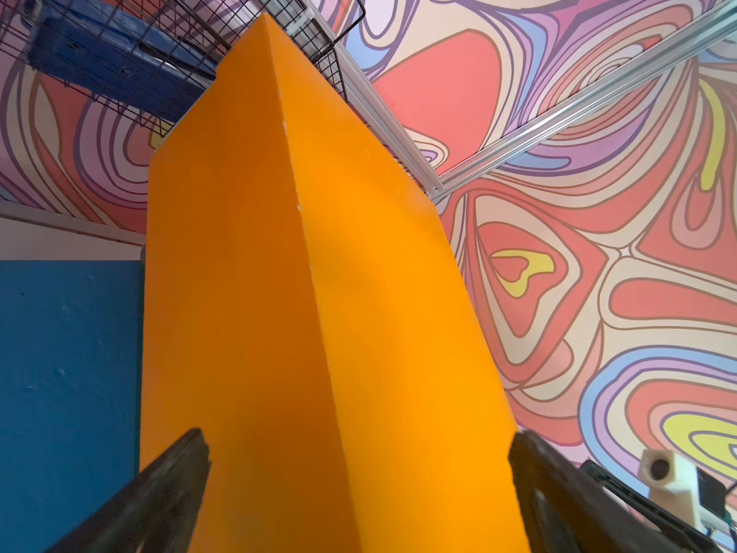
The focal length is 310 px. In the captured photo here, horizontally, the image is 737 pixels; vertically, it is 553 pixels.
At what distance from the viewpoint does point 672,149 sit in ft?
1.663

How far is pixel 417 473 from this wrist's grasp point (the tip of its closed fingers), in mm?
47

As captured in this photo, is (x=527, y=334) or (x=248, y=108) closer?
(x=248, y=108)

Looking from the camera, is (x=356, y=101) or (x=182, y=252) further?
(x=356, y=101)

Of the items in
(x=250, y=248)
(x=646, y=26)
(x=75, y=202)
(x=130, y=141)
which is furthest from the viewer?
(x=646, y=26)

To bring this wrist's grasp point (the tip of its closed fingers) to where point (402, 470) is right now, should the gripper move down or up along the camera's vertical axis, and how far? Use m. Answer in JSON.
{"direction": "down", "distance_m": 0.021}

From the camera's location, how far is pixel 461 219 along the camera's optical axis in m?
0.673

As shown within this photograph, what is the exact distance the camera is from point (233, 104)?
163 mm

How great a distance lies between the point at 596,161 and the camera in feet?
1.839

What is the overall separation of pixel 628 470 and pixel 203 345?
0.619m

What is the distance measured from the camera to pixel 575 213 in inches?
22.22

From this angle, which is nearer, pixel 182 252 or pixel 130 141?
pixel 182 252

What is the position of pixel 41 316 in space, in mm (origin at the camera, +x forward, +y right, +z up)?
(211, -234, -27)

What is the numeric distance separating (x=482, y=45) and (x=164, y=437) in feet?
1.784

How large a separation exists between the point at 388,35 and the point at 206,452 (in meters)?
0.454

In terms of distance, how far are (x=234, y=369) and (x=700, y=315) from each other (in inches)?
24.62

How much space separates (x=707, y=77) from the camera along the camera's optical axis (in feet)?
1.637

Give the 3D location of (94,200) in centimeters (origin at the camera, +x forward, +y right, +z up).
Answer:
(45.7, -42.3, 11.0)

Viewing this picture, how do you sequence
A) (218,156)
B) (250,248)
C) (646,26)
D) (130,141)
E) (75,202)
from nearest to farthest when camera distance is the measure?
1. (250,248)
2. (218,156)
3. (130,141)
4. (75,202)
5. (646,26)

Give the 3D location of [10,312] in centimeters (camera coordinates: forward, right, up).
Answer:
(19.9, -24.2, -2.3)

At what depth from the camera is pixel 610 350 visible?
50.8 centimetres

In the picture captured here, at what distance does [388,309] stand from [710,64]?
705 millimetres

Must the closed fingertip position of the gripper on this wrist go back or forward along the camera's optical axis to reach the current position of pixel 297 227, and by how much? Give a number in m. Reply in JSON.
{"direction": "forward", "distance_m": 0.031}

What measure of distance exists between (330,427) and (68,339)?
0.238 m

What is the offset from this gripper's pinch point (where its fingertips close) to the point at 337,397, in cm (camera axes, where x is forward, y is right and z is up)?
(1.1, -0.7, 1.0)

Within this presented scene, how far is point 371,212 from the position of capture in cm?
18.7

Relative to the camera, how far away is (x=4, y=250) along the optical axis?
0.376 meters
